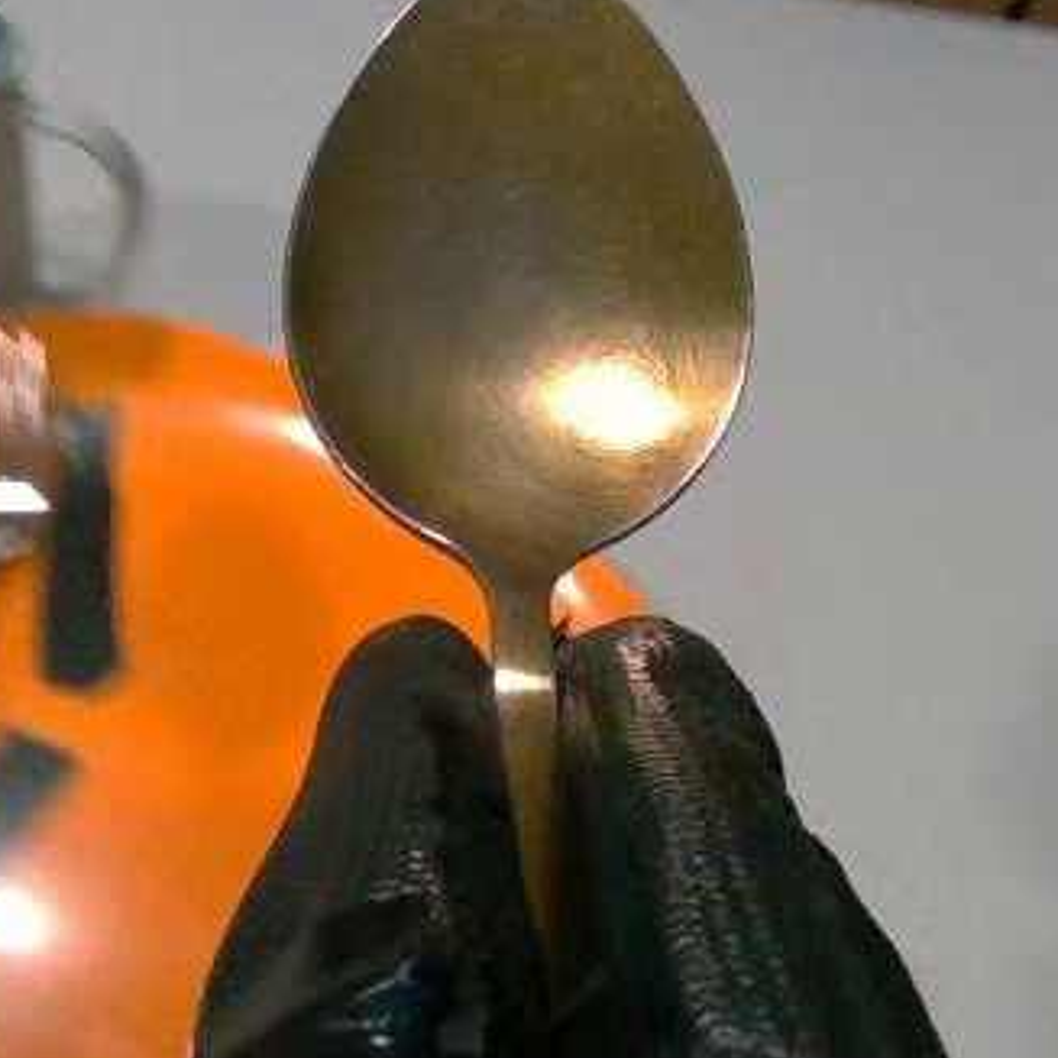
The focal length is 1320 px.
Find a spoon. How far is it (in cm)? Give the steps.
Position in the image: (519, 289)
Opposite edges: (384, 508), (753, 341)
Span in pixels = sqrt((753 - 384)^2 + (508 - 341)^2) = 405 px
Actual span ≈ 3.9 cm
Distance = focal length * actual span / span in pixels = 1320 * 3.9 / 405 = 12.7 cm
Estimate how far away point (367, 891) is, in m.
0.066
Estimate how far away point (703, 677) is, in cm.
8.9
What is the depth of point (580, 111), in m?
0.125
